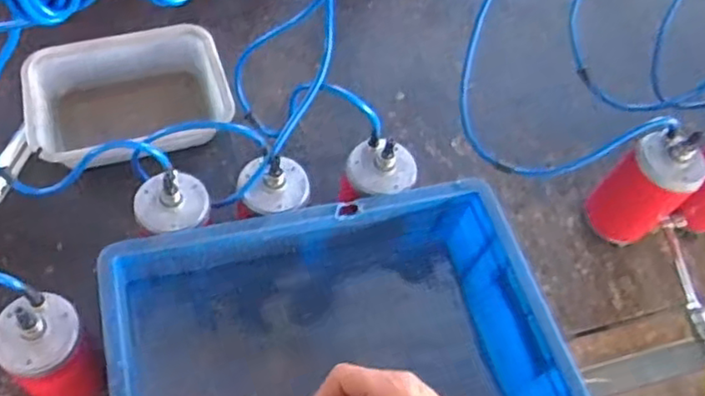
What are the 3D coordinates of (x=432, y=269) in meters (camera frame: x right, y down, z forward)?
(0.092, 0.084, 0.772)

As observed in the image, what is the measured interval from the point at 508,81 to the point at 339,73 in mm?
241

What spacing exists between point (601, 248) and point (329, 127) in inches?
14.62

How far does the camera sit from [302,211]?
641mm

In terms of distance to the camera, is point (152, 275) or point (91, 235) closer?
point (152, 275)

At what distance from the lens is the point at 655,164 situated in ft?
2.42

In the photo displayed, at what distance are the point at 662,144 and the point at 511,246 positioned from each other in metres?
0.23

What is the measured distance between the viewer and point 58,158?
73.5 centimetres

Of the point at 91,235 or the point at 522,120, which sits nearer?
the point at 91,235

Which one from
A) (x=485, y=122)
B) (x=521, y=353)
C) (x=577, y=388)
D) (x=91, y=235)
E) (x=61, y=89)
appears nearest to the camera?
(x=577, y=388)

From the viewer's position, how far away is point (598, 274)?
0.81 m

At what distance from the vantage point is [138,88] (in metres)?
0.84

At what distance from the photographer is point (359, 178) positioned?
670mm

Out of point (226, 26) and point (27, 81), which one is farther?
point (226, 26)

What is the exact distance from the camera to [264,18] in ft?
3.13

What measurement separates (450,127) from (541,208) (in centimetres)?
16.1

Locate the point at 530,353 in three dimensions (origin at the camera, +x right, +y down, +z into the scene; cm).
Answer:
(16.8, 14.8, 64.1)

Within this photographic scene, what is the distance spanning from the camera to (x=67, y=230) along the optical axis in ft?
2.42

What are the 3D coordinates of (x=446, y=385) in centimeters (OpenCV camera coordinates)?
(11.1, 22.6, 79.8)

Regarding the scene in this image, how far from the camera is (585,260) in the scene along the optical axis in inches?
32.12

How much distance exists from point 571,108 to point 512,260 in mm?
380

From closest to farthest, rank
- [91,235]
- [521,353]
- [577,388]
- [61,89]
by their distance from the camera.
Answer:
[577,388], [521,353], [91,235], [61,89]

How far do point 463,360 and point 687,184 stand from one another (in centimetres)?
31.0
